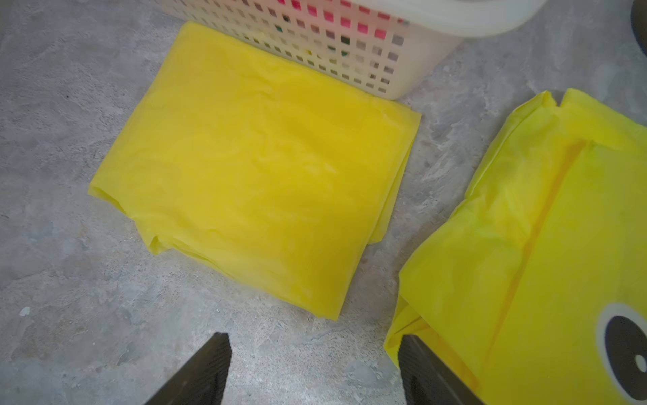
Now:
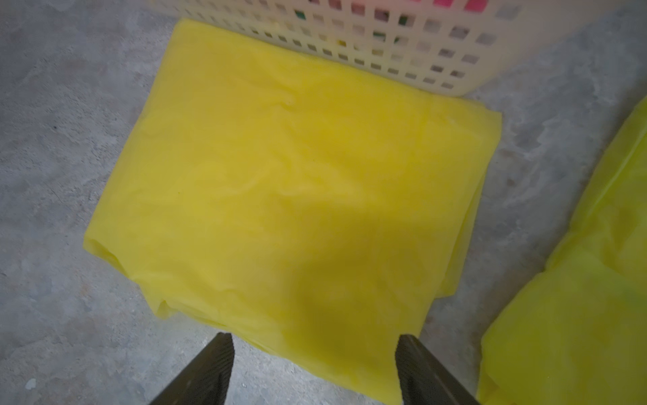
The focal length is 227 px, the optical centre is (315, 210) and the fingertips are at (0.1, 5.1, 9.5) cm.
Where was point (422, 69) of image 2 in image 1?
[363, 76]
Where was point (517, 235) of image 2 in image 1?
[429, 202]
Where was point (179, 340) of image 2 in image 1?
[165, 274]
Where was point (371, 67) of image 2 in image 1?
[330, 72]
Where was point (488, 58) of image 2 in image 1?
[398, 70]
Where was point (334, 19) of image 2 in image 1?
[301, 34]
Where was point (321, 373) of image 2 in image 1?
[281, 294]
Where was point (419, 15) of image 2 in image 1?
[352, 37]
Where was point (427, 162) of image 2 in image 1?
[366, 143]
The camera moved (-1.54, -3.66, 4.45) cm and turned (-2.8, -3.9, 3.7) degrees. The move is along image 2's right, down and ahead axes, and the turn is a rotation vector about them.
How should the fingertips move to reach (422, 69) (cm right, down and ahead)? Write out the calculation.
Match in image 1: (363, 76)
Lens distortion: small
Without the rotation = (363, 76) rotated by (2.8, 3.9, -3.7) degrees = (372, 55)
Parallax in x = 372 - 422 = -50 px
Pixels from centre = 372 - 315 = 57 px
Depth = (focal length × move right - pixels from centre × move ahead) / parallax = (227 × (-1.54) - 57 × 4.45) / (-50) = (-349.58 - 253.65) / (-50) = -603.23 / (-50) = 12.1 cm
Right of the camera ≈ 5.7 cm
Down from the camera ≈ -7.0 cm
From the fingertips = (right, down, depth) - fingertips = (5.7, -7.0, 12.1) - (0.1, 5.1, 9.5) = (5.6, -12.1, 2.6) cm
Is that point where the fingertips would close? no
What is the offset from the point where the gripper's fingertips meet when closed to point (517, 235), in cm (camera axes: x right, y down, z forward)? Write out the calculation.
Match in image 1: (429, 202)
Lens distortion: small
Without the rotation = (429, 202) rotated by (2.8, 3.9, -3.7) degrees = (448, 182)
Parallax in x = 448 - 517 = -69 px
Pixels from centre = 448 - 315 = 133 px
Depth = (focal length × move right - pixels from centre × move ahead) / parallax = (227 × (-1.54) - 133 × 4.45) / (-69) = (-349.58 - 591.85) / (-69) = -941.43 / (-69) = 13.6 cm
Right of the camera = (x - centre x) × depth / focal length = (517 - 315) × 13.6 / 227 = 12.1 cm
Down from the camera = (y - centre y) × depth / focal length = (235 - 210) × 13.6 / 227 = 1.5 cm
From the fingertips = (right, down, depth) - fingertips = (12.1, 1.5, 13.6) - (0.1, 5.1, 9.5) = (12.0, -3.6, 4.1) cm
Is that point where the fingertips would close? no
